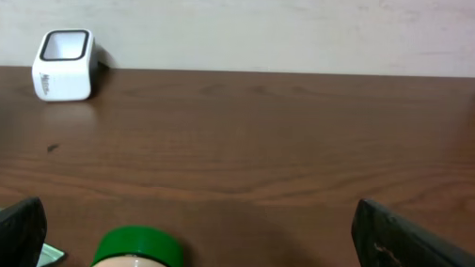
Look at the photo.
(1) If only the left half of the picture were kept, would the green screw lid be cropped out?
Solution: No
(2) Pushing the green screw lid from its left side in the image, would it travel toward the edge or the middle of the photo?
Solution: The middle
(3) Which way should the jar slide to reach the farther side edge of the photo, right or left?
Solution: Right
